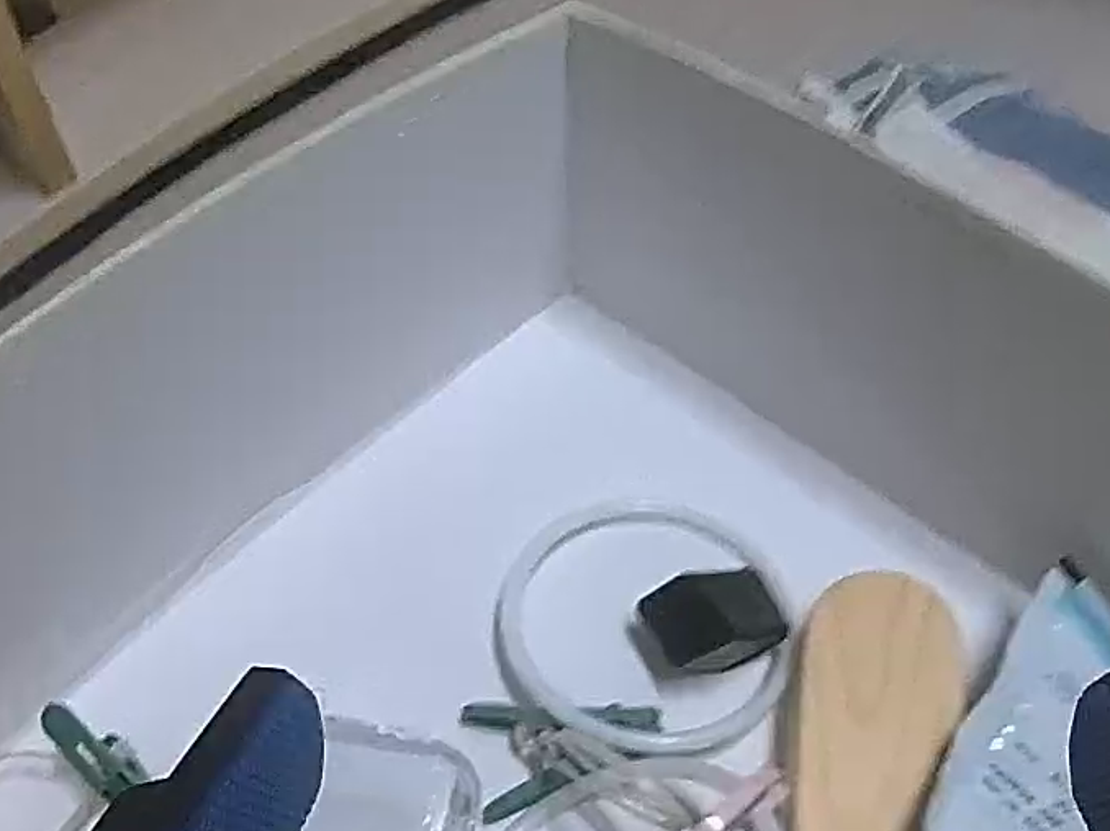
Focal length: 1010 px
**When a scanner sweeps this picture from top to bottom, does it reach the pale blue packet at pixel [1040, 804] later than the small black cube at pixel [704, 615]?**
Yes

**In image pixels, stepping by dx = x of the wooden paddle minus x of the small black cube at pixel [704, 615] moves you which way, right or left?**
Right

**Were this image turned on its side clockwise, would the small black cube at pixel [704, 615] be shown below or above the pale blue packet at pixel [1040, 804]?**
Above

**With 12 o'clock as straight ahead, which is closer to the direction of the wooden paddle for a viewer in front of the camera looking back at it: 3 o'clock or 9 o'clock?**
9 o'clock

